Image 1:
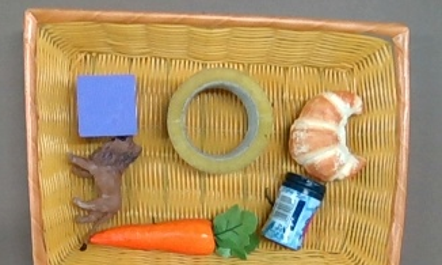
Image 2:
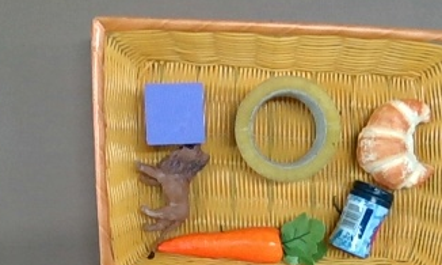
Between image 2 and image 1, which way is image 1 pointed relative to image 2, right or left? right
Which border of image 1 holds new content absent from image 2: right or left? right
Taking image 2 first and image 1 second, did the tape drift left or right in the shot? left
